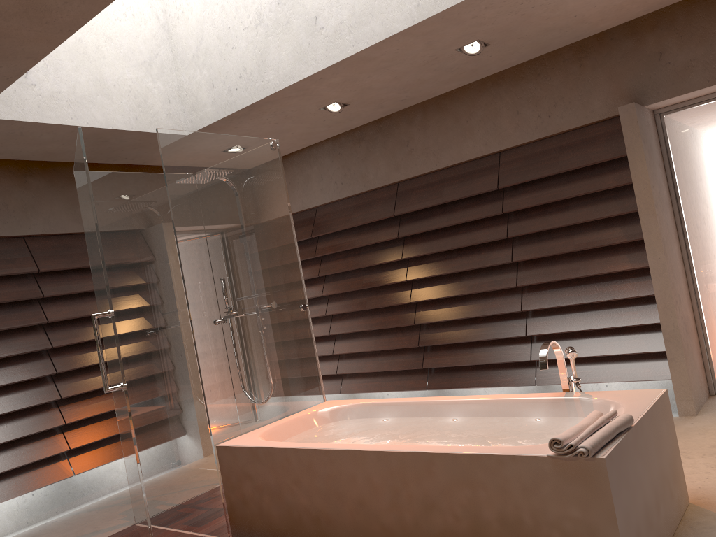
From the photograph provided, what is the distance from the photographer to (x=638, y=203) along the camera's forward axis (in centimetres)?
394

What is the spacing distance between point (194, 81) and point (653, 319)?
358cm

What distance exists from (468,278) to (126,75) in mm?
2947

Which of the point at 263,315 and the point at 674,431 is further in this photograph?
the point at 263,315

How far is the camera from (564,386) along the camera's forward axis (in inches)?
119

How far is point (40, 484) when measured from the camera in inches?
171

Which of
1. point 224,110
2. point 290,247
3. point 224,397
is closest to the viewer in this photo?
point 224,397

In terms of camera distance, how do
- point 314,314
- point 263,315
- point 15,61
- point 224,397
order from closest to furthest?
point 15,61 < point 224,397 < point 263,315 < point 314,314

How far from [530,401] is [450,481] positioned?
2.67 ft

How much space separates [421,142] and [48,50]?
304 centimetres

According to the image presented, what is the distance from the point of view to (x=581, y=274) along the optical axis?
14.4 ft

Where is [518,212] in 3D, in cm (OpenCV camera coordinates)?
(122, -42, 472)

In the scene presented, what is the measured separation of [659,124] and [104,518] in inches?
179

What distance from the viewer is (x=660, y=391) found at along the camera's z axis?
267 cm

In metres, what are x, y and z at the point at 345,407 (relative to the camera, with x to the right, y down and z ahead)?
(-0.08, 0.83, 3.69)

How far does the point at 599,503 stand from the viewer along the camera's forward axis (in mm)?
2019

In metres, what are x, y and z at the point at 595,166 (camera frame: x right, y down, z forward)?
(1.66, -0.72, 4.35)

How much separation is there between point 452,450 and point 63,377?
3.44m

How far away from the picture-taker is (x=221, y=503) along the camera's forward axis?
388 cm

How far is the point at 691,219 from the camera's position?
4.24 metres

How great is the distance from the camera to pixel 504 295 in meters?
4.84

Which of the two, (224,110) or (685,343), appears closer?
(685,343)

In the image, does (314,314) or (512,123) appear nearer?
(512,123)
